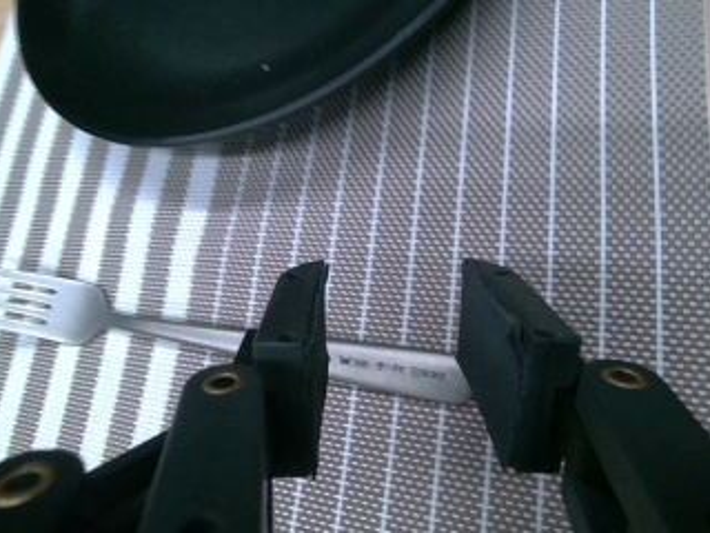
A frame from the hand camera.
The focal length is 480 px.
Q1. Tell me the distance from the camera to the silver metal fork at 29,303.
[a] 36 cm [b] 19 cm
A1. b

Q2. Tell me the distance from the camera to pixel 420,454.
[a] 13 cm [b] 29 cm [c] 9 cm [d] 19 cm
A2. a

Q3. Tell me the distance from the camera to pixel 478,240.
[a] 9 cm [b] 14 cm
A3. b

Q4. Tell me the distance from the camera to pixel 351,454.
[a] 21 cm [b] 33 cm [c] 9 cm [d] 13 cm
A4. d

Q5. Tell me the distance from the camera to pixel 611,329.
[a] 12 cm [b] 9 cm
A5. a

